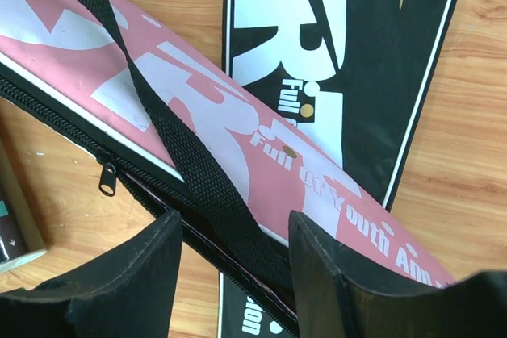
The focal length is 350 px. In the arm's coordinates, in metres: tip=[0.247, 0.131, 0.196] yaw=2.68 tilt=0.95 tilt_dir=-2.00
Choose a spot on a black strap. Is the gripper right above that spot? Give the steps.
Black strap: at (217, 198)
Spot straight below the gripper: (222, 217)
Offset right in the image: about -0.002 m
Offset up in the image: about 0.009 m
Image right, in the arm's axes = (cos(yaw), sin(yaw)) = (cos(2.68), sin(2.68)) = (-0.895, 0.445)
Image up, in the arm's axes = (-sin(yaw), cos(yaw)) = (-0.445, -0.895)
Move = offset right * image right + offset up * image up = -0.002 * (-0.895, 0.445) + 0.009 * (-0.445, -0.895) = (-0.002, -0.009) m
Target = tip + move = (0.247, 0.131) + (-0.002, -0.009) = (0.245, 0.122) m
Length of the move = sqrt((-0.002)^2 + (-0.009)^2) = 0.009 m
Lined up (within 0.02 m)? 0.009 < 0.02, so yes
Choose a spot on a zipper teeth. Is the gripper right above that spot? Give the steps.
Zipper teeth: at (42, 110)
Spot straight below the gripper: (222, 217)
Offset right in the image: about -0.076 m
Offset up in the image: about 0.048 m
Image right, in the arm's axes = (cos(yaw), sin(yaw)) = (cos(2.68), sin(2.68)) = (-0.895, 0.445)
Image up, in the arm's axes = (-sin(yaw), cos(yaw)) = (-0.445, -0.895)
Move = offset right * image right + offset up * image up = -0.076 * (-0.895, 0.445) + 0.048 * (-0.445, -0.895) = (0.047, -0.077) m
Target = tip + move = (0.247, 0.131) + (0.047, -0.077) = (0.294, 0.054) m
Length of the move = sqrt(0.047^2 + (-0.077)^2) = 0.090 m
Lined up (within 0.02 m)? 0.090 >= 0.02, so no
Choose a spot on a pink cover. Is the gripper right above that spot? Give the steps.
Pink cover: at (27, 18)
Spot straight below the gripper: (222, 217)
Offset right in the image: about -0.085 m
Offset up in the image: about 0.090 m
Image right, in the arm's axes = (cos(yaw), sin(yaw)) = (cos(2.68), sin(2.68)) = (-0.895, 0.445)
Image up, in the arm's axes = (-sin(yaw), cos(yaw)) = (-0.445, -0.895)
Move = offset right * image right + offset up * image up = -0.085 * (-0.895, 0.445) + 0.090 * (-0.445, -0.895) = (0.036, -0.118) m
Target = tip + move = (0.247, 0.131) + (0.036, -0.118) = (0.283, 0.013) m
Length of the move = sqrt(0.036^2 + (-0.118)^2) = 0.123 m
Lined up (within 0.02 m)? 0.123 >= 0.02, so no
